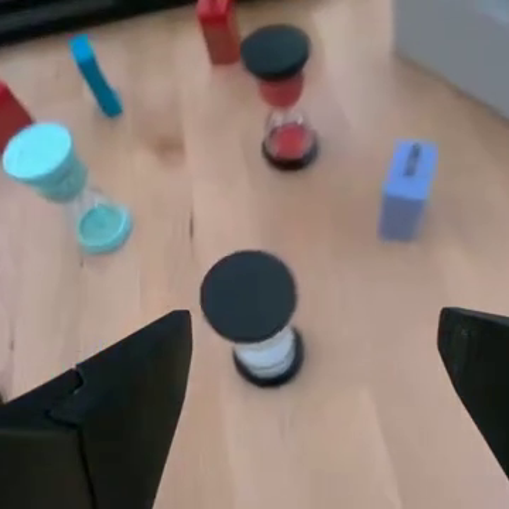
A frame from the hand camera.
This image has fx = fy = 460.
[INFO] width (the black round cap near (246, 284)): 44 mm.
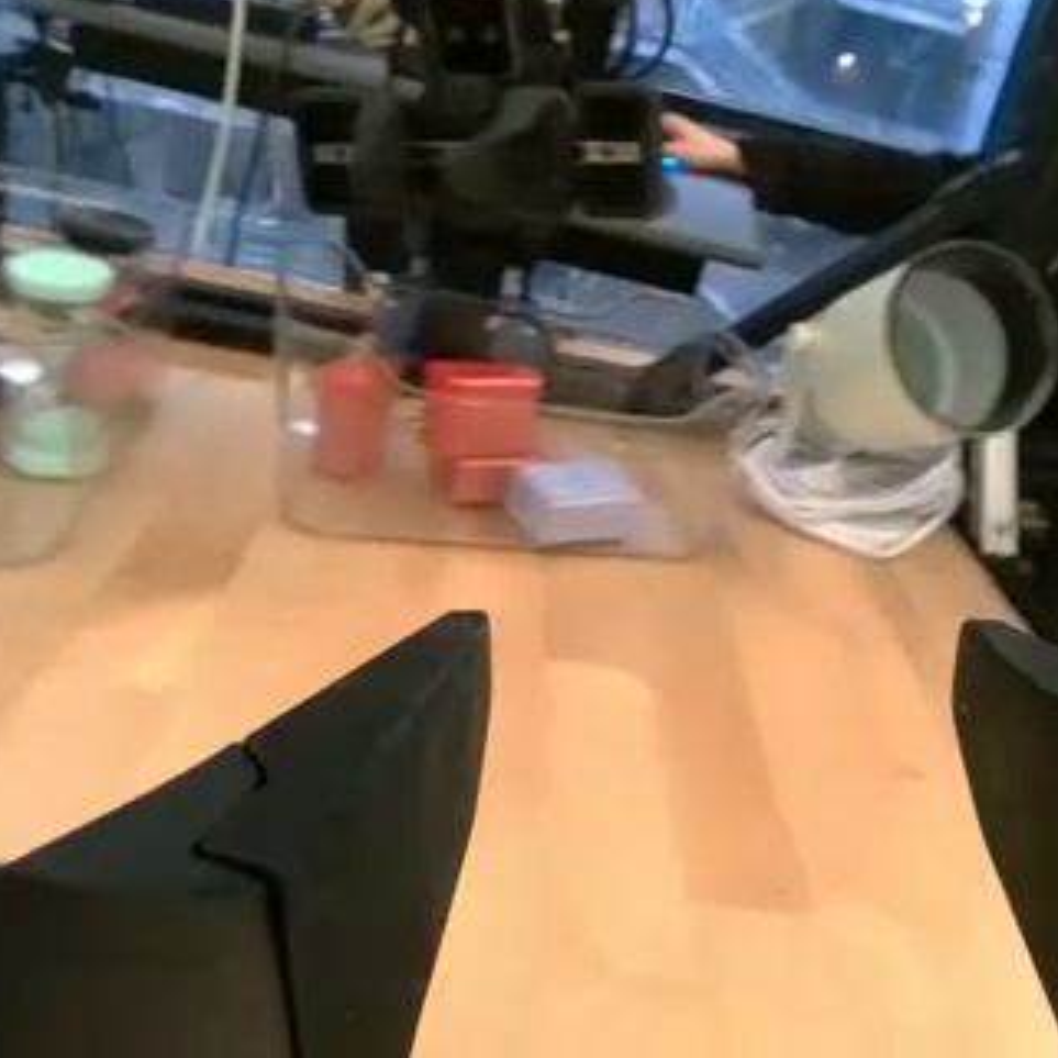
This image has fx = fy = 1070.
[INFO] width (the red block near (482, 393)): 59 mm.
